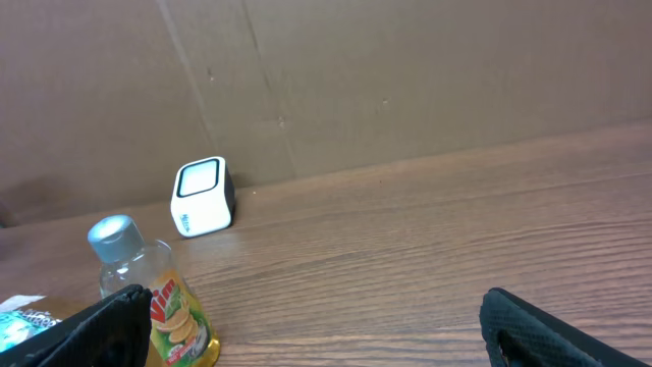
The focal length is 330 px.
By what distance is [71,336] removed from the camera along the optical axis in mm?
66

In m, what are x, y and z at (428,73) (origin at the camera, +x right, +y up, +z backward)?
(0.174, 0.179, -0.543)

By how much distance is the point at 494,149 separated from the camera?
56.2 centimetres

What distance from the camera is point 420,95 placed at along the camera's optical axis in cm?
56.0

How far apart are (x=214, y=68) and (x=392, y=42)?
31.0 centimetres

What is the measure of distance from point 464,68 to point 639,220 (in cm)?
31.1

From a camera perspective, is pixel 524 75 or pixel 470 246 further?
pixel 524 75

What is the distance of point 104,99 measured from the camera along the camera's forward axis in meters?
0.639

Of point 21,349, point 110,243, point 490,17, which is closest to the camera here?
point 21,349

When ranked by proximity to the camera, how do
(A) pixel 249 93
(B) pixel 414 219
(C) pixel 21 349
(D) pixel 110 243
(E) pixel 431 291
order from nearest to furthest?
(C) pixel 21 349
(D) pixel 110 243
(E) pixel 431 291
(B) pixel 414 219
(A) pixel 249 93

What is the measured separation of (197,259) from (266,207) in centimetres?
14.5

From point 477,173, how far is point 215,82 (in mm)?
471

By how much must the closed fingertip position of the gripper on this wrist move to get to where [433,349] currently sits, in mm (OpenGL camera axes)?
(91, -102, -175)

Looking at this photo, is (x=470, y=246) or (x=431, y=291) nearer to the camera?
(x=431, y=291)

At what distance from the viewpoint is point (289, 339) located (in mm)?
314

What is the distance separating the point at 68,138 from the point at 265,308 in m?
0.624

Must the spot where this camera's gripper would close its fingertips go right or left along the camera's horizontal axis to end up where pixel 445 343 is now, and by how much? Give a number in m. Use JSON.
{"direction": "right", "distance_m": 0.102}

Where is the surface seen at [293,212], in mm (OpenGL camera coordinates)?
(-47, -49, -535)

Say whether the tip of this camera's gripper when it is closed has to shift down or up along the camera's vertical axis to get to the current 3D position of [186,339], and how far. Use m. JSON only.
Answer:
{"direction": "down", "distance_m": 0.101}

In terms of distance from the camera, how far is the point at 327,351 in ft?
0.960

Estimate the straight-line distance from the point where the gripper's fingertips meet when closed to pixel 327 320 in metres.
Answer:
0.249

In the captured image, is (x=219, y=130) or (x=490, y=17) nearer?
(x=490, y=17)

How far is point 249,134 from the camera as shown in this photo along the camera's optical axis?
63.3cm

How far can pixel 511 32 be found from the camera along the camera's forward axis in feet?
1.641

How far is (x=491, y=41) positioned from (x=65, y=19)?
724 mm

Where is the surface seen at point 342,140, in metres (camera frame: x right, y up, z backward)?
(0.037, 0.078, -0.613)

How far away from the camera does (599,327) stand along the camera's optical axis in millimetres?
252
